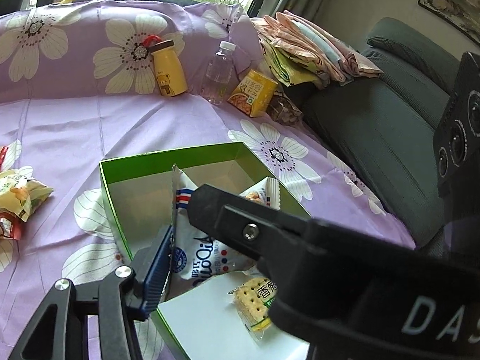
<question>Making a two-panel strip of the orange-yellow packet at pixel (252, 96) and the yellow bottle at pixel (168, 71) arranged as they are in the photo, which panel goes on the right, the yellow bottle at pixel (168, 71) or the orange-yellow packet at pixel (252, 96)?</question>
<answer>the orange-yellow packet</answer>
<question>Which way in the image should the yellow bottle at pixel (168, 71) be dragged so it ends up nearer the orange-yellow packet at pixel (252, 96), left or right?</question>
<answer>right</answer>
<question>Once the photo is flipped top to bottom, which side of the frame holds the green box at pixel (139, 191), right or left?</question>
<answer>left</answer>
